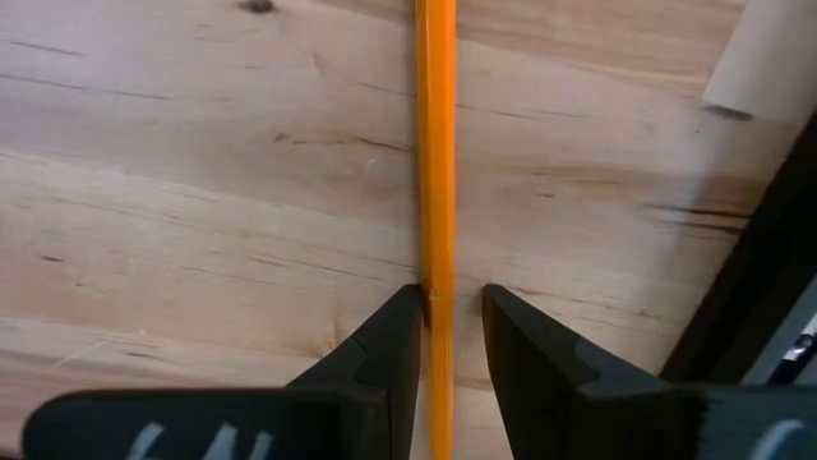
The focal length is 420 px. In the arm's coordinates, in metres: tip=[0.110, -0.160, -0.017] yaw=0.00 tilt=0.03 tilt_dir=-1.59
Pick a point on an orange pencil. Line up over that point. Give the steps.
Orange pencil: at (435, 46)
Spot straight below the gripper: (455, 300)
Offset right in the image ≈ -0.007 m
Offset up in the image ≈ 0.062 m
Image right, in the arm's axes = (cos(yaw), sin(yaw)) = (cos(0.00), sin(0.00)) = (1.000, 0.000)
Image up, in the arm's axes = (-sin(yaw), cos(yaw)) = (0.000, 1.000)
Move = offset right × image right + offset up × image up = -0.007 × (1.000, 0.000) + 0.062 × (0.000, 1.000) = (-0.007, 0.062) m
Target = tip + move = (0.110, -0.160) + (-0.007, 0.062) = (0.103, -0.098) m
Distance to move = √((-0.007)² + 0.062²) = 0.062 m
Lined up before the move (within 0.02 m)? 0.062 ≥ 0.02, so no
